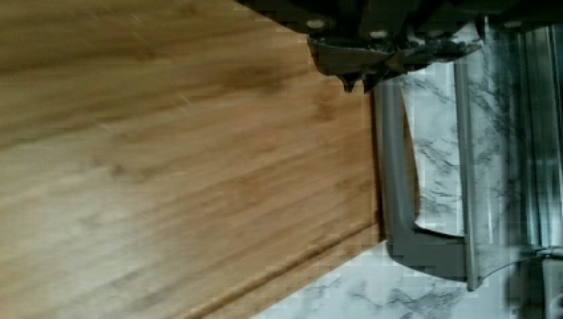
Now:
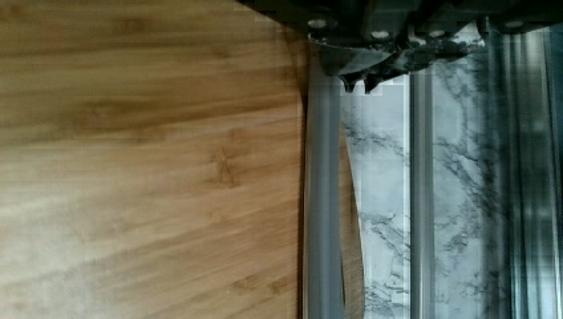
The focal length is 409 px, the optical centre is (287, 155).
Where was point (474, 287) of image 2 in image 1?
[497, 191]
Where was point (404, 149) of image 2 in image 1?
[442, 91]
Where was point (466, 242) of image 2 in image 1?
[490, 157]
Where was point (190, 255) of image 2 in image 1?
[308, 166]
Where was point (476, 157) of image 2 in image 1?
[494, 92]
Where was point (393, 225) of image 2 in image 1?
[434, 147]
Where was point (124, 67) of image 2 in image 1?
[256, 42]
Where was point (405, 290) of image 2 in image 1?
[445, 194]
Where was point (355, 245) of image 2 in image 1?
[411, 158]
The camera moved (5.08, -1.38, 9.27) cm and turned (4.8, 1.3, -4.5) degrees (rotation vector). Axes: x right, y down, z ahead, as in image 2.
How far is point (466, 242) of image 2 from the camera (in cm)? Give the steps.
In image 1: (490, 157)
Lens distortion: small
Corrected for the turn = (490, 157) rotated by (-4.8, -1.3, 4.5) degrees = (478, 207)
Shift in y = 207 − 242 = -35 px
Pixels from centre = 207 − 155 = 52 px
Depth = (focal length × move down − pixels from centre × move ahead) ÷ shift = (409 × (-1.38) − 52 × 9.27) ÷ (-35) = (-564.42 − 482.04) ÷ (-35) = -1046.46 ÷ (-35) = 29.9 cm
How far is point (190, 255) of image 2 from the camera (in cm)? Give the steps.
In image 1: (308, 166)
Lens distortion: small
Corrected for the turn = (308, 166) rotated by (-4.8, -1.3, 4.5) degrees = (297, 202)
Shift in x = 297 − 190 = 107 px
Pixels from centre = 297 − 287 = 10 px
Depth = (focal length × move right − pixels from centre × move ahead) ÷ shift = (409 × 5.08 − 10 × 9.27) ÷ 107 = (2077.72 − 92.7) ÷ 107 = 1985.02 ÷ 107 = 18.6 cm
